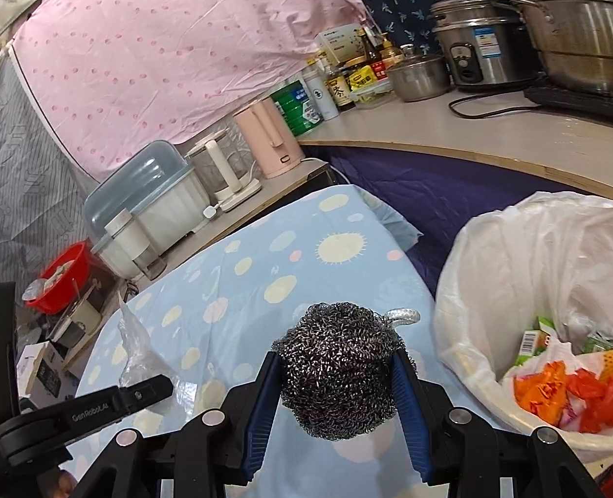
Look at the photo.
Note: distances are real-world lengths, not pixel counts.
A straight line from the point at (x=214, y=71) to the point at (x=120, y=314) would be 33 in long.
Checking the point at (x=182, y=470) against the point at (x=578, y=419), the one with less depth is the point at (x=182, y=470).
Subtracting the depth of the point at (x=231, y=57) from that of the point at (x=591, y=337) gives -27 in.
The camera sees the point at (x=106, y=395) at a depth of 5 in.
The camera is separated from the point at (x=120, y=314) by 24 in.
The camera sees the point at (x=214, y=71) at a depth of 36 in.
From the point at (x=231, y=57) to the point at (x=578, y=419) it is 49 in.
